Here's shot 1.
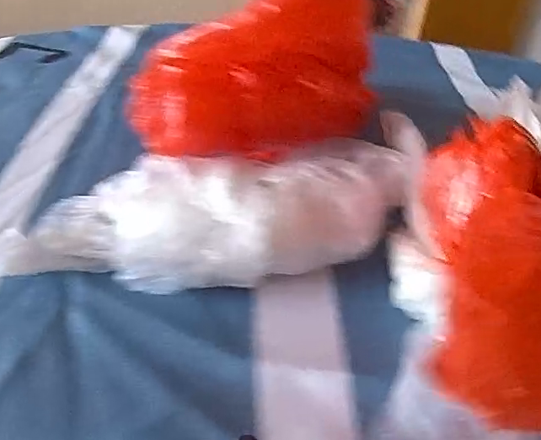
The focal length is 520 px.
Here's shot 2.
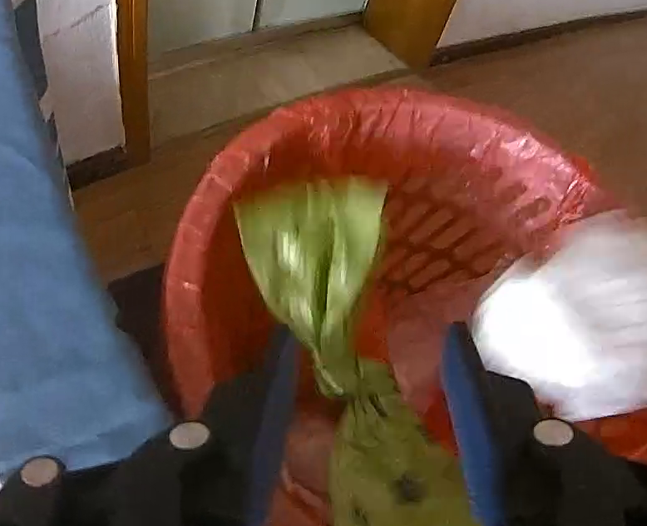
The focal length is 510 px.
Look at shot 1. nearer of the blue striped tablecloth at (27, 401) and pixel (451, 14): the blue striped tablecloth at (27, 401)
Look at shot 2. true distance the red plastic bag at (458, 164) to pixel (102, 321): 235 mm
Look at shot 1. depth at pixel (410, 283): 160 mm
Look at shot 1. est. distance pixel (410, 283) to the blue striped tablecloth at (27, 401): 128 mm
